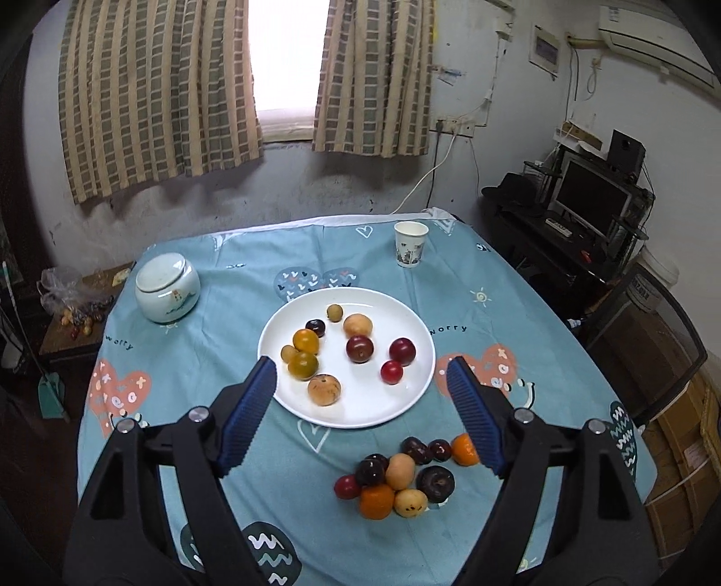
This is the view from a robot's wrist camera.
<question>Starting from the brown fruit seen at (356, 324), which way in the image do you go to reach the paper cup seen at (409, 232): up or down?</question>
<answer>up</answer>
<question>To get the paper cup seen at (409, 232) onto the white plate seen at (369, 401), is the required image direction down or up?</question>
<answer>down</answer>
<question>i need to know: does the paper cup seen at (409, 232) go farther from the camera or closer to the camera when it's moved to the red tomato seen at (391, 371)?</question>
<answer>closer</answer>
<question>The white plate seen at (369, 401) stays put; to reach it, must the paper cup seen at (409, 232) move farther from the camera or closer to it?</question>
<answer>closer</answer>
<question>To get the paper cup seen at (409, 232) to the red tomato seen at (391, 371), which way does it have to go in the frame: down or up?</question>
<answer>down</answer>
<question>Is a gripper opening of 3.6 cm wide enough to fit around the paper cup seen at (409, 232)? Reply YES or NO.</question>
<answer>NO</answer>
